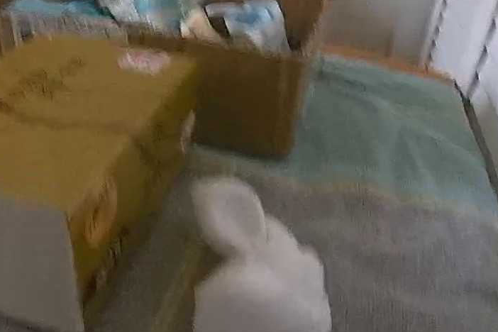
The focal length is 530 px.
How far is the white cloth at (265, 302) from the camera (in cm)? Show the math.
Actual size: about 4.3 cm
Edge pixels: (193, 301), (329, 304)
Apparent size = sqrt((329 - 193)^2 + (304 - 301)^2) = 136 px
Distance = focal length * actual size / apparent size = 530 * 4.3 / 136 = 16.8 cm
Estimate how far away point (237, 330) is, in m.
0.163
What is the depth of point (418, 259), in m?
0.223
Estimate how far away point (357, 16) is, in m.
0.901
